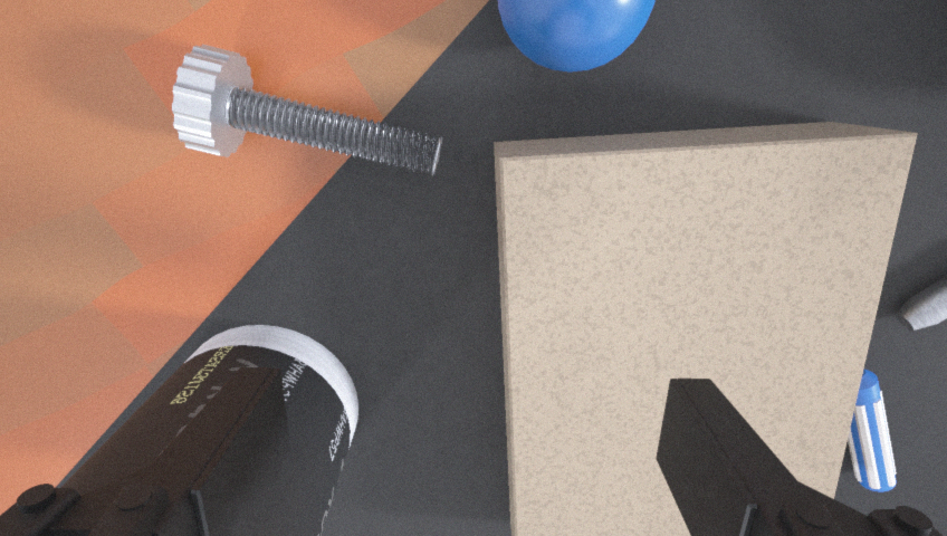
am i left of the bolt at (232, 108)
no
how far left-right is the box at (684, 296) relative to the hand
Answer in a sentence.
For the fingers to line up with the box at (684, 296), the hand should shift 0.058 metres right.
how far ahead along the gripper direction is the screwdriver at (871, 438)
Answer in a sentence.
Projected onto the approach axis, the distance from the fingertips to the screwdriver at (871, 438) comes to 0.055 metres.
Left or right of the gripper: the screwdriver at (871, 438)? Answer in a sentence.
Horizontally, the screwdriver at (871, 438) is offset from the gripper to the right.
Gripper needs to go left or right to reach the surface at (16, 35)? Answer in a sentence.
Relative to my fingers, the surface at (16, 35) is on my left.
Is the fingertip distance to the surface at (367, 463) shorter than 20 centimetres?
yes
